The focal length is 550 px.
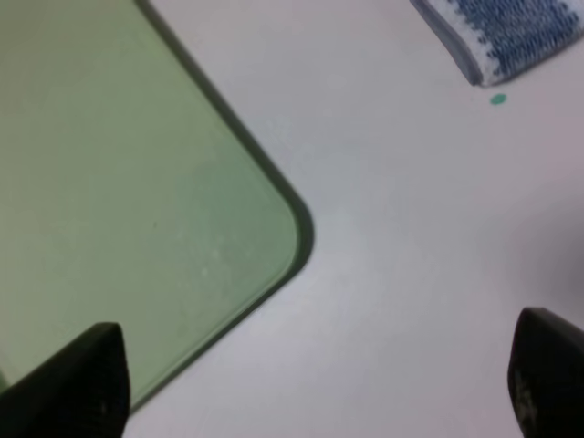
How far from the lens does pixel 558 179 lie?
0.30 m

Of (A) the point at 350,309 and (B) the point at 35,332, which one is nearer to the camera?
(A) the point at 350,309

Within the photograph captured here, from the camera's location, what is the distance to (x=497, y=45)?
0.947 feet

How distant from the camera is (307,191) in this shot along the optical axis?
34.6 cm

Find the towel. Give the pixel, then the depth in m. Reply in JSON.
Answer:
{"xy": [511, 32], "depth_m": 0.290}

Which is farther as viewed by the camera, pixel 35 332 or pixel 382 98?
pixel 35 332

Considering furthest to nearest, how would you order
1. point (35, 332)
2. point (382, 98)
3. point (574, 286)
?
point (35, 332) → point (382, 98) → point (574, 286)

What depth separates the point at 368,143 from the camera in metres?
0.33

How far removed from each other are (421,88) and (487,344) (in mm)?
150

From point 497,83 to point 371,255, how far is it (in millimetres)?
120

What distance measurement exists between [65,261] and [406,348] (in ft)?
0.81

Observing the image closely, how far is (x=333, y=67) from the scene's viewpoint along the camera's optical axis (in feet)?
1.12

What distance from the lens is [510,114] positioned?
12.17 inches

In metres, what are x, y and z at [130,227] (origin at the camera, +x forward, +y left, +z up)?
(0.387, 0.111, -0.007)

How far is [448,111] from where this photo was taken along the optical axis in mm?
320

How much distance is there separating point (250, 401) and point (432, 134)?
7.89 inches

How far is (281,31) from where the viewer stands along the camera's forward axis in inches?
13.95

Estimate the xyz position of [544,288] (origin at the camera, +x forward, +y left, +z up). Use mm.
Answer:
(301, -137, -38)

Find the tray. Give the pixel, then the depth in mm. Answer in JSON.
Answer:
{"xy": [137, 201], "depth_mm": 385}
